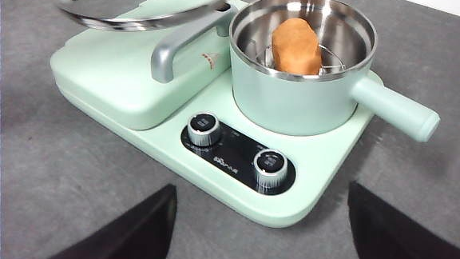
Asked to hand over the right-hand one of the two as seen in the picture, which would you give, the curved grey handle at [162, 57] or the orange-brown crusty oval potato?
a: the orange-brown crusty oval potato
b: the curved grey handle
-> a
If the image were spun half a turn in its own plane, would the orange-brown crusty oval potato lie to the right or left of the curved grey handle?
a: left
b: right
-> a
